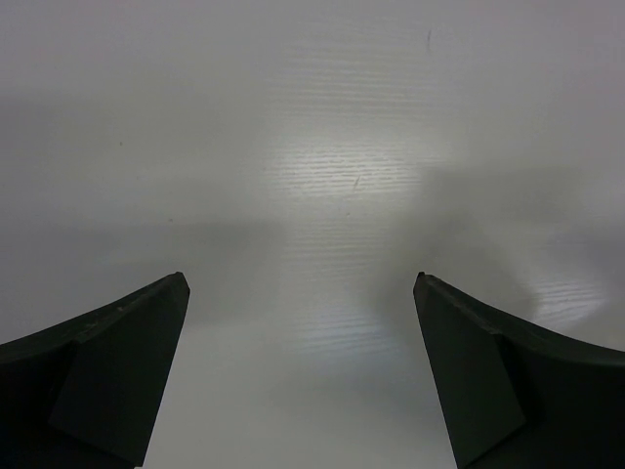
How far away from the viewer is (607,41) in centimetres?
30.6

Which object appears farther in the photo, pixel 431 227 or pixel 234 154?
pixel 431 227

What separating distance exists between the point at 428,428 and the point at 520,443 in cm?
28.7

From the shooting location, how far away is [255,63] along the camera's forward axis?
0.773 ft

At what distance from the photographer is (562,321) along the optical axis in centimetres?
34.9

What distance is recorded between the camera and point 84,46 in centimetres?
20.9

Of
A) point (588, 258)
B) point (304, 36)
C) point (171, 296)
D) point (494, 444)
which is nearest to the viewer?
point (494, 444)

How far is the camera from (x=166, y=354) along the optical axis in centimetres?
12.8

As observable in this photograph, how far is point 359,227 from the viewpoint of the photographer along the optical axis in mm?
275

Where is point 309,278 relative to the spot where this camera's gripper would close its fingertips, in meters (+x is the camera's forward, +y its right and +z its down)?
(0.121, 0.002, 0.012)

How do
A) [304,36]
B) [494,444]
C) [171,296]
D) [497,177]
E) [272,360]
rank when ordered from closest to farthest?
[494,444]
[171,296]
[304,36]
[272,360]
[497,177]

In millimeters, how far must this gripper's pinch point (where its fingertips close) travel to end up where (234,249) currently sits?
113

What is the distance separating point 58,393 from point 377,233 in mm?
228

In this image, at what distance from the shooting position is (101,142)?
220 mm

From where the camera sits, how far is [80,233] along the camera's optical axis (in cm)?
22.5

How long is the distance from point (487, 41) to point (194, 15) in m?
0.20

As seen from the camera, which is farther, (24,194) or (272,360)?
(272,360)

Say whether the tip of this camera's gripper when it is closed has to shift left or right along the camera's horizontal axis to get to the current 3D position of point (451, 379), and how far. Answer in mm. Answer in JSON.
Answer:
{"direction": "right", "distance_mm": 46}

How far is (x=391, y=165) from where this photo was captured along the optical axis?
27.3 cm

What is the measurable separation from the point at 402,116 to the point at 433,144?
31mm

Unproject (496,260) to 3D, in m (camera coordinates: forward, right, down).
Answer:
(0.315, 0.149, 0.021)

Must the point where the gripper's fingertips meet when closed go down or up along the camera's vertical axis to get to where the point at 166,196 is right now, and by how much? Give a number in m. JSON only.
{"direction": "up", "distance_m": 0.042}

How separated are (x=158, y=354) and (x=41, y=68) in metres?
0.18

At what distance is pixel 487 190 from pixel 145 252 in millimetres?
254

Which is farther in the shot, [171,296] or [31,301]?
[31,301]

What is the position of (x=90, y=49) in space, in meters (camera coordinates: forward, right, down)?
(0.210, -0.125, -0.103)

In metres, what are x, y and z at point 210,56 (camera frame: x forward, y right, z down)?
(0.228, -0.063, -0.107)
